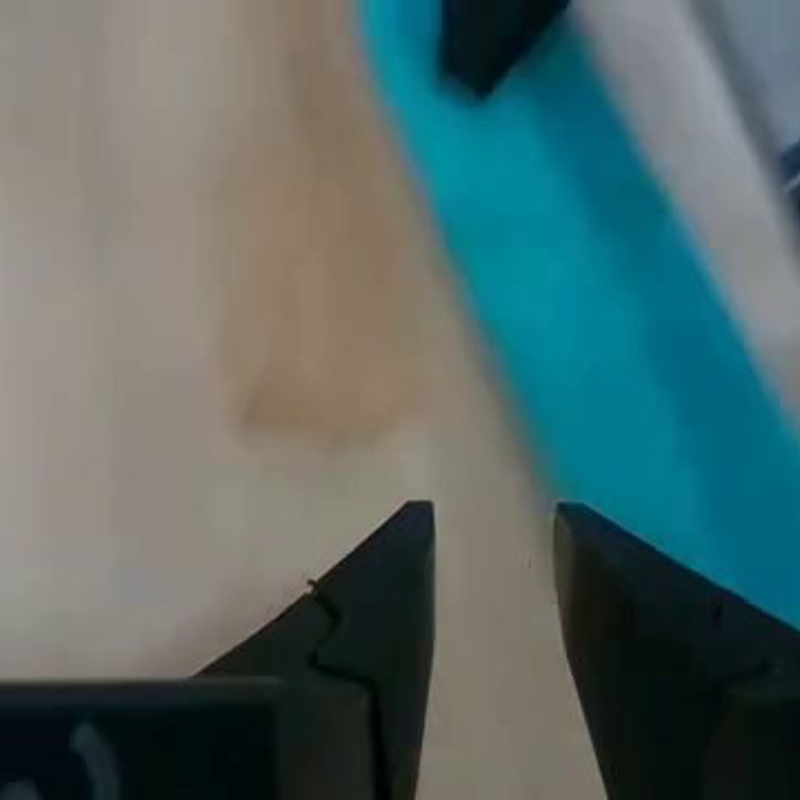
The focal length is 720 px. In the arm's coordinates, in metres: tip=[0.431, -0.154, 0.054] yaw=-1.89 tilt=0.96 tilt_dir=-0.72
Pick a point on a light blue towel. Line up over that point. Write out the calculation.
Light blue towel: pixel (658, 430)
Spot straight below the gripper: (387, 591)
Error right in the image: about 0.077 m
Error up in the image: about 0.052 m
Image right, in the arm's axes = (cos(yaw), sin(yaw)) = (cos(-1.89), sin(-1.89)) = (-0.314, -0.949)
Image up, in the arm's axes = (-sin(yaw), cos(yaw)) = (0.949, -0.314)
Move = error right * image right + error up * image up = 0.077 * (-0.314, -0.949) + 0.052 * (0.949, -0.314) = (0.025, -0.089) m
Goal = tip + move = (0.431, -0.154) + (0.025, -0.089) = (0.456, -0.243) m
Distance to move = sqrt(0.025^2 + (-0.089)^2) = 0.092 m
Already lined up (within 0.02 m)? 0.092 >= 0.02, so no
